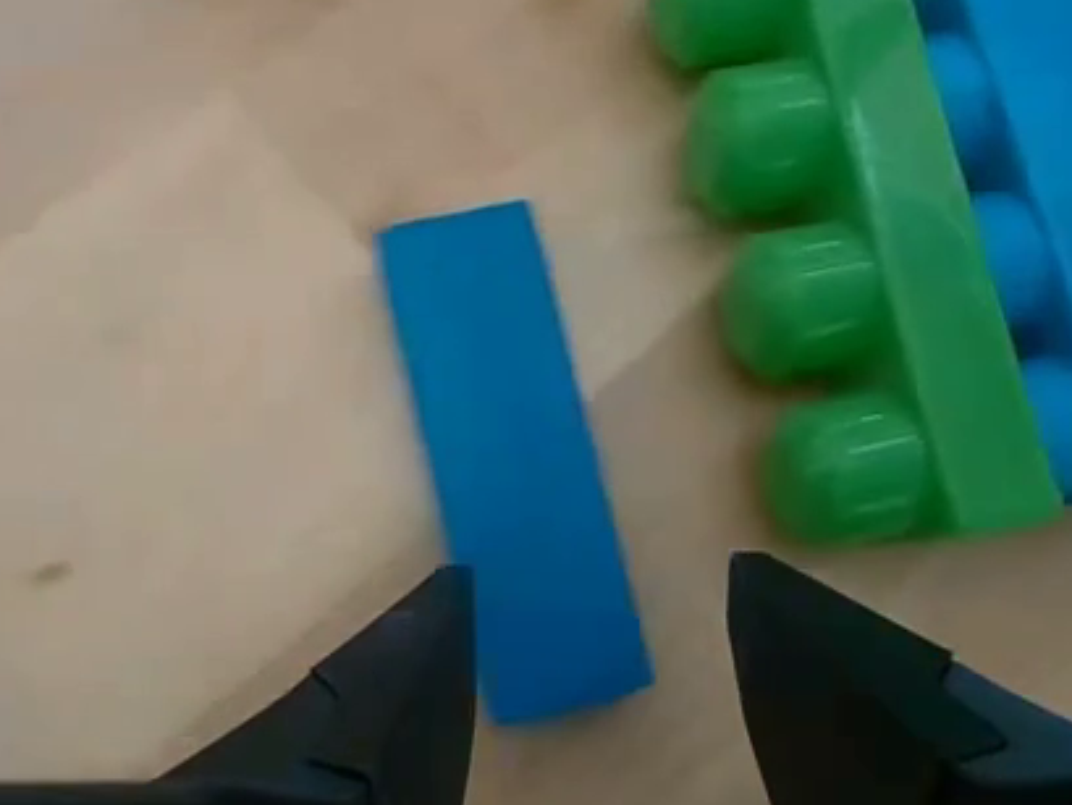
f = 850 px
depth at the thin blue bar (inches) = 5.8
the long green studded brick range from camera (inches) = 5.7
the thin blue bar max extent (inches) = 3.6
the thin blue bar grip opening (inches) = 1.1
